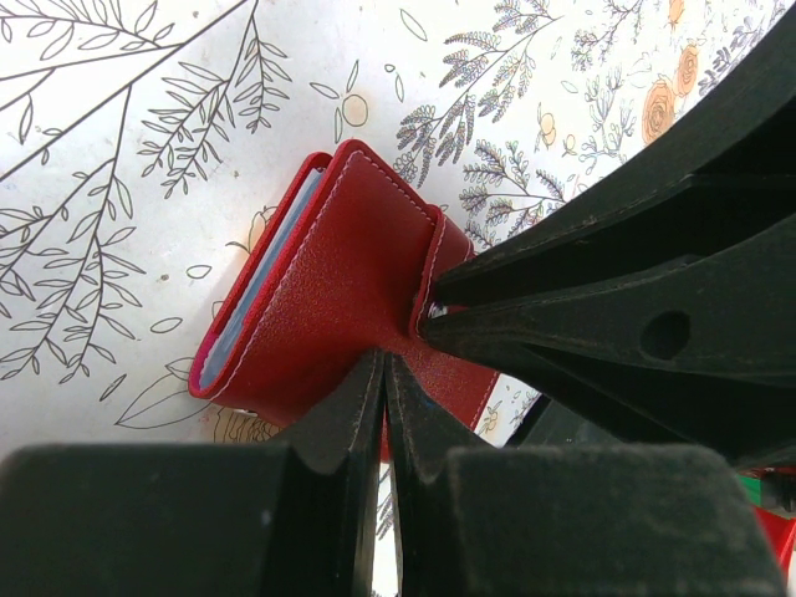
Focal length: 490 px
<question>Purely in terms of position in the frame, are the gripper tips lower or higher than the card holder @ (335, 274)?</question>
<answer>lower</answer>
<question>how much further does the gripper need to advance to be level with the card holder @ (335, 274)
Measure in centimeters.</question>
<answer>1.0 cm</answer>
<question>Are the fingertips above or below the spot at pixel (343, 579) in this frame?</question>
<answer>above</answer>
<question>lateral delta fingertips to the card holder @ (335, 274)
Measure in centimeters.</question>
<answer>left: 1.3 cm</answer>
